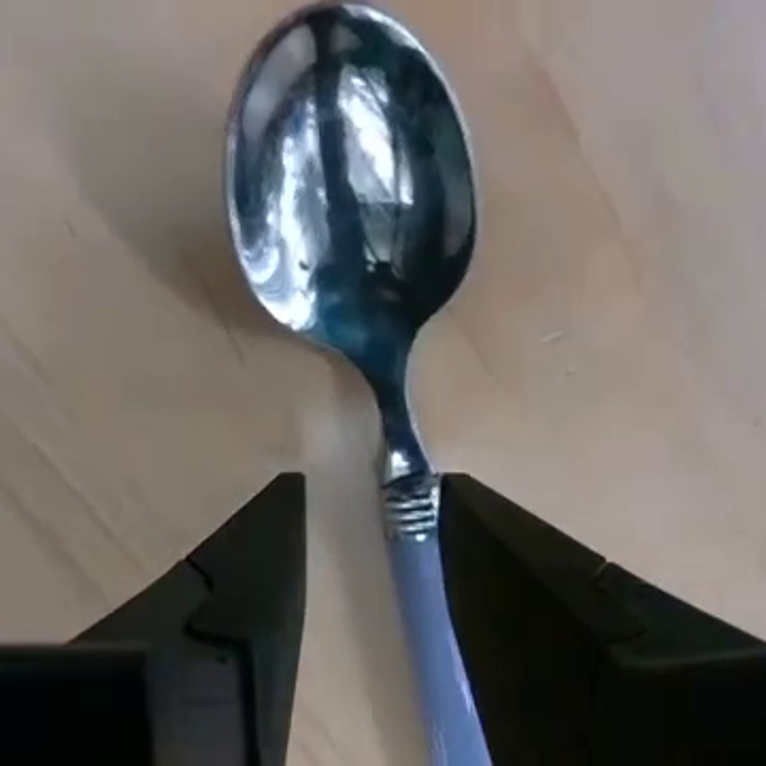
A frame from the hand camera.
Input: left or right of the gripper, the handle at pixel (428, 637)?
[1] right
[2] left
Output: 1
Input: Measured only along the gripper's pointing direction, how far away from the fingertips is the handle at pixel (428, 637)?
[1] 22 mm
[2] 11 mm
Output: 2
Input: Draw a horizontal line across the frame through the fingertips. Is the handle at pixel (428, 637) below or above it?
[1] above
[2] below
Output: 2
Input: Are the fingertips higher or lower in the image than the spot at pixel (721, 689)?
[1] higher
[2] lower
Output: 1
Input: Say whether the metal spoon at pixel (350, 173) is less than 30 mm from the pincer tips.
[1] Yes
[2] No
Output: 2
